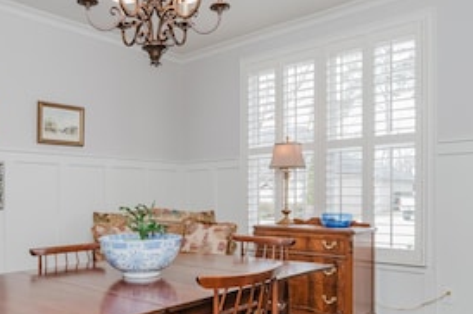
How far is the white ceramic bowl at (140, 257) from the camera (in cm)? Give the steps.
Endpoints: (99, 246), (181, 246)
Real size ≈ 39.3 cm
Size in pixels = 181 - 99 = 82 px
Focal length ≈ 460 px
Distance from the camera = focal length * real size / size in pixels = 460 * 39.3 / 82 = 220.5 cm
